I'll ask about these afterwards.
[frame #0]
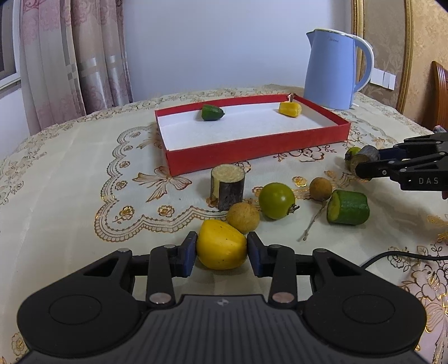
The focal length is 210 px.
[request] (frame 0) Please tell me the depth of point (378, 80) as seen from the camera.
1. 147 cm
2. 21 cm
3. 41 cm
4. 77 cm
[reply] 4. 77 cm
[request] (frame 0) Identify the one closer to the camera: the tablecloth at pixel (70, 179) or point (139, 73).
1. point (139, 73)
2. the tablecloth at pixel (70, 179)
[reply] 2. the tablecloth at pixel (70, 179)
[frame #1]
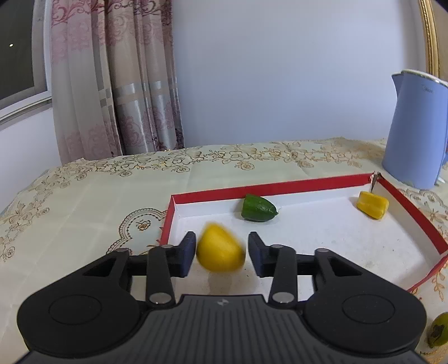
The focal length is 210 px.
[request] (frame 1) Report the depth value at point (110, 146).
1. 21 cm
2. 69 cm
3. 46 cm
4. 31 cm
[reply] 2. 69 cm
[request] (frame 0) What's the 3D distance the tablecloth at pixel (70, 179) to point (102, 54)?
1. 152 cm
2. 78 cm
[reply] 2. 78 cm
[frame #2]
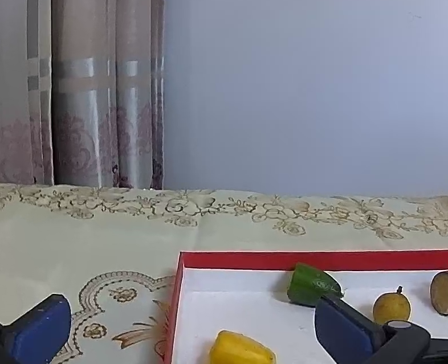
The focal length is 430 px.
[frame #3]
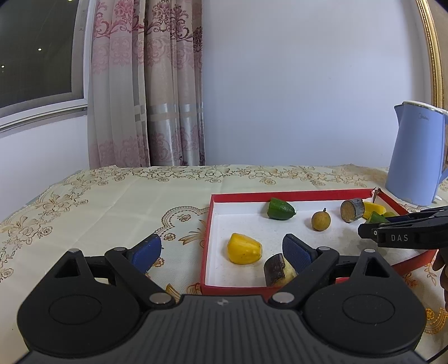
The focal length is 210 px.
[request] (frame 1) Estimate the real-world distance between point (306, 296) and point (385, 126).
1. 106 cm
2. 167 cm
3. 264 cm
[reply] 1. 106 cm
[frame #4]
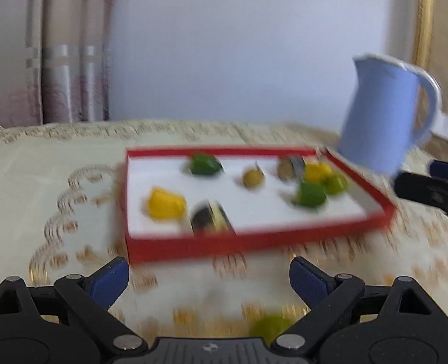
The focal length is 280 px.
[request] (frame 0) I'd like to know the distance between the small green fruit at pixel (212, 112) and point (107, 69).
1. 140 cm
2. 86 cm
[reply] 2. 86 cm
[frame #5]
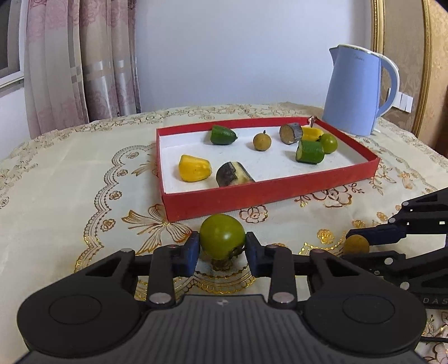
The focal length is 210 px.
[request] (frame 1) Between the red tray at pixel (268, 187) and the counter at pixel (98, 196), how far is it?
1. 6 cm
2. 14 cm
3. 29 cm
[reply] 3. 29 cm
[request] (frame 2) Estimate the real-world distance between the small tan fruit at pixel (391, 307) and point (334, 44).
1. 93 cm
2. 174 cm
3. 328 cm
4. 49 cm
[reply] 1. 93 cm
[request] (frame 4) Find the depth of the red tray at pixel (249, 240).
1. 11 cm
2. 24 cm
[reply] 2. 24 cm
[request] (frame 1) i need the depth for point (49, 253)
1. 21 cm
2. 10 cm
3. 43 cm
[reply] 1. 21 cm
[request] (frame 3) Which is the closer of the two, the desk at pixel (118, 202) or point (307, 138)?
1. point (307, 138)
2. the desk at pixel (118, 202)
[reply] 2. the desk at pixel (118, 202)
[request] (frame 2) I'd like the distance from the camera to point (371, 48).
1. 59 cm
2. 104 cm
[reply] 2. 104 cm
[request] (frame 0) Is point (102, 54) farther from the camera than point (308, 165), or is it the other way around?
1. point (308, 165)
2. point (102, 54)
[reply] 2. point (102, 54)
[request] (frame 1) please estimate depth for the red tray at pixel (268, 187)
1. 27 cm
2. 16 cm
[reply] 1. 27 cm
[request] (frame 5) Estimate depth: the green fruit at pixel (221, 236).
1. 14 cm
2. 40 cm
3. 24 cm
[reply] 1. 14 cm
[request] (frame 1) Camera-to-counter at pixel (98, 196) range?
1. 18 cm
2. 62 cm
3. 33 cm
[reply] 3. 33 cm
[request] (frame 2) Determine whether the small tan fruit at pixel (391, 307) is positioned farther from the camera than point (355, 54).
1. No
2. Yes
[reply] 1. No
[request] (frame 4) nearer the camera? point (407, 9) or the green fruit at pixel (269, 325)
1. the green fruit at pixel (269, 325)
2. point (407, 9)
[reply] 1. the green fruit at pixel (269, 325)
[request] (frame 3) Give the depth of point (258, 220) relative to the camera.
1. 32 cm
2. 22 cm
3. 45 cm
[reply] 1. 32 cm
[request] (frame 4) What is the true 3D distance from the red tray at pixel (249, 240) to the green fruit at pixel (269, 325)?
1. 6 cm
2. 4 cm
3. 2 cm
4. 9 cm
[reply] 4. 9 cm
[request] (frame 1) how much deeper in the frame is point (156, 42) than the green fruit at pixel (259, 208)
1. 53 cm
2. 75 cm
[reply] 1. 53 cm
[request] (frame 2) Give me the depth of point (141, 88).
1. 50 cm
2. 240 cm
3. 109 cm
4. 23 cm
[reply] 3. 109 cm
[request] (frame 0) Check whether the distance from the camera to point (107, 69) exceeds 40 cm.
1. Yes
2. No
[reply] 1. Yes
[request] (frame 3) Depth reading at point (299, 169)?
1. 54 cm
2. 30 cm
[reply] 1. 54 cm
